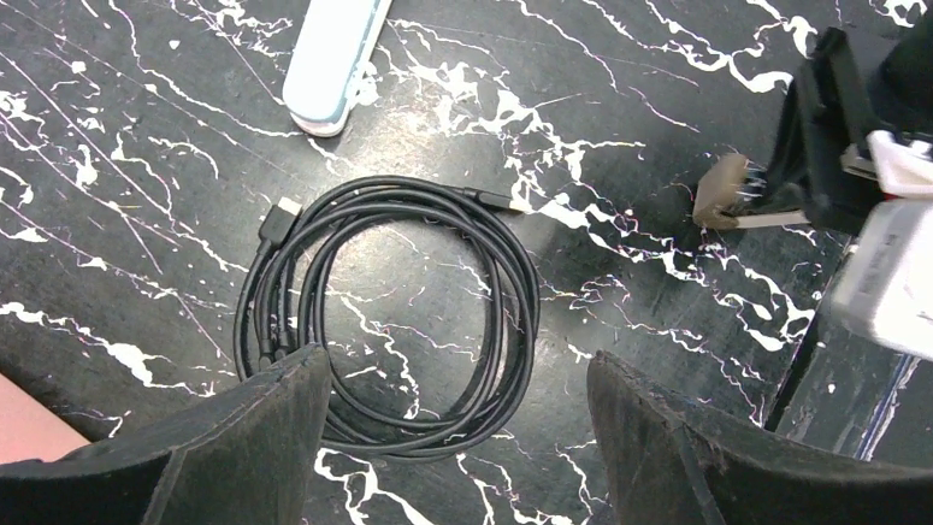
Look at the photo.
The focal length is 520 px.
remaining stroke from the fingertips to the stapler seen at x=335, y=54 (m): 0.167
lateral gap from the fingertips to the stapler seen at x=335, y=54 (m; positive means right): -0.060
